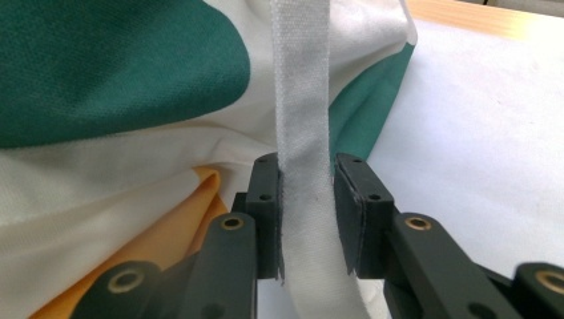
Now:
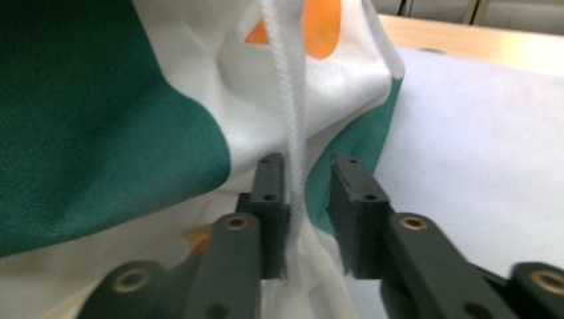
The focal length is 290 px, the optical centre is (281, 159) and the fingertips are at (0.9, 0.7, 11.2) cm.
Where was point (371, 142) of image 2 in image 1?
[382, 101]
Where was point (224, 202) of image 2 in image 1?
[238, 141]
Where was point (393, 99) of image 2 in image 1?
[405, 59]
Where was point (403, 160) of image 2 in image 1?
[411, 121]
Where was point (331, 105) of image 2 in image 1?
[350, 37]
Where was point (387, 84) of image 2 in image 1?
[404, 31]
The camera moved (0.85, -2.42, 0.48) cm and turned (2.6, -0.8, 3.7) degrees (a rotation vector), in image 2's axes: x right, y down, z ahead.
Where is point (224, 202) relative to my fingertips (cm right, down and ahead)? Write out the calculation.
Same point in image 1: (238, 141)
Lens distortion: small
Without the rotation = (238, 141) rotated by (-2.6, 0.8, -3.7) degrees = (242, 157)
Disparity in y = 157 - 202 = -45 px
Pixels from centre = 157 - 159 = -2 px
Depth = (focal length * move down - pixels from centre * move ahead) / disparity = (290 * (-2.42) - (-2) * 0.48) / (-45) = (-701.8 - (-0.96)) / (-45) = -700.84 / (-45) = 15.6 cm
Right of the camera = (x - centre x) * depth / focal length = (224 - 281) * 15.6 / 290 = -3.1 cm
Down from the camera = (y - centre y) * depth / focal length = (202 - 159) * 15.6 / 290 = 2.3 cm
Offset = (right, down, depth) - fingertips = (-3.1, 2.3, 15.6) - (0.9, 0.7, 11.2) = (-4.0, 1.6, 4.4) cm
Between the fingers? no
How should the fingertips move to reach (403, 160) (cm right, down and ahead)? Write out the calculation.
Same point in image 1: (411, 121)
Lens distortion: small
Without the rotation = (411, 121) rotated by (-2.6, 0.8, -3.7) degrees = (413, 126)
Disparity in y = 126 - 160 = -34 px
Pixels from centre = 126 - 159 = -33 px
Depth = (focal length * move down - pixels from centre * move ahead) / disparity = (290 * (-2.42) - (-33) * 0.48) / (-34) = (-701.8 - (-15.84)) / (-34) = -685.96 / (-34) = 20.2 cm
Right of the camera = (x - centre x) * depth / focal length = (403 - 281) * 20.2 / 290 = 8.5 cm
Down from the camera = (y - centre y) * depth / focal length = (160 - 159) * 20.2 / 290 = 0.1 cm
Offset = (right, down, depth) - fingertips = (8.5, 0.1, 20.2) - (0.9, 0.7, 11.2) = (7.6, -0.6, 9.0) cm
Between the fingers? no
